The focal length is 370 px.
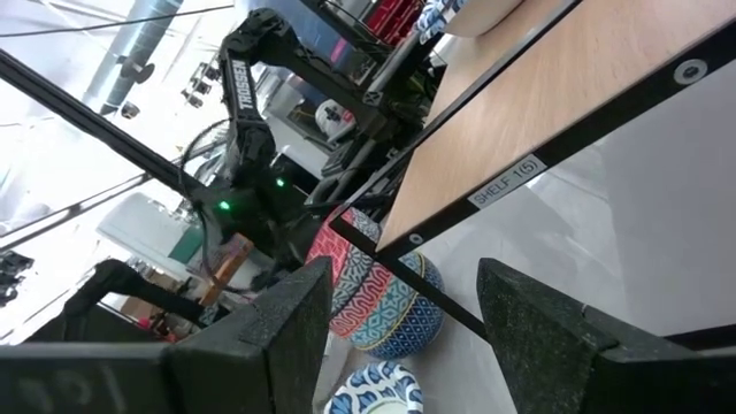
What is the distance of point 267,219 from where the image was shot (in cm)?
51.5

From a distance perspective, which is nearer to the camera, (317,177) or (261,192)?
(261,192)

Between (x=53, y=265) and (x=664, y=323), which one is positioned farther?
(x=53, y=265)

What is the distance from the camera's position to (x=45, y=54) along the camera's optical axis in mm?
3033

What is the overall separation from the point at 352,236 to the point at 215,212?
11.96 inches

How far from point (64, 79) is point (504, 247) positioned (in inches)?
161.29

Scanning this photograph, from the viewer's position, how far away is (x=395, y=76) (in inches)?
56.75

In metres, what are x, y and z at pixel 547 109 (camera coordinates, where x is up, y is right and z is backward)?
(0.045, 0.080, -0.168)

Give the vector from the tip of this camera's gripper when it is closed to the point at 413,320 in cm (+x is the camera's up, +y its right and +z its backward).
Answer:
(-9.2, 3.1, -26.5)

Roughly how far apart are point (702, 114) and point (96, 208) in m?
4.487

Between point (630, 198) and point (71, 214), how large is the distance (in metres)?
4.469

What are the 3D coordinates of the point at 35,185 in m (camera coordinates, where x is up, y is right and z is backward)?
(0.214, -3.045, -3.335)

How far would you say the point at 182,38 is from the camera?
363.6 cm

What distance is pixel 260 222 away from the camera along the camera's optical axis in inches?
20.10

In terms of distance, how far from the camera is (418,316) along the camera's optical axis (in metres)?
0.375

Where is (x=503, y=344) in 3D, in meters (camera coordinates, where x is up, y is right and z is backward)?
(-0.033, 0.032, -0.090)

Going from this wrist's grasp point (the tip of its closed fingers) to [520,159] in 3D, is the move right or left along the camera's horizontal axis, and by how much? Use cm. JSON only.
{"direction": "right", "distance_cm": 5.5}

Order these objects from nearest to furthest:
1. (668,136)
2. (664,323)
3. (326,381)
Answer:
(664,323), (668,136), (326,381)

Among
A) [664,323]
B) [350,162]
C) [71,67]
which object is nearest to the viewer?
[664,323]

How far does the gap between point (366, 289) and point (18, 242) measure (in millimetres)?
4318

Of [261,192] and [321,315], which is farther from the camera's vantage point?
[261,192]

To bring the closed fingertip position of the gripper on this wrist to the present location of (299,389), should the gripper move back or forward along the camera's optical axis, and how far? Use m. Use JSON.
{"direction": "back", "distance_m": 0.032}

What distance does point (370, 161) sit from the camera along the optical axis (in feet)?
4.211

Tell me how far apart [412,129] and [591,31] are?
58.7 centimetres

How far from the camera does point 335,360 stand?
51.5 cm

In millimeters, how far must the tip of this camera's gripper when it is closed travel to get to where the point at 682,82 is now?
115

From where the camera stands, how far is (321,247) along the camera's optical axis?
1.451 ft
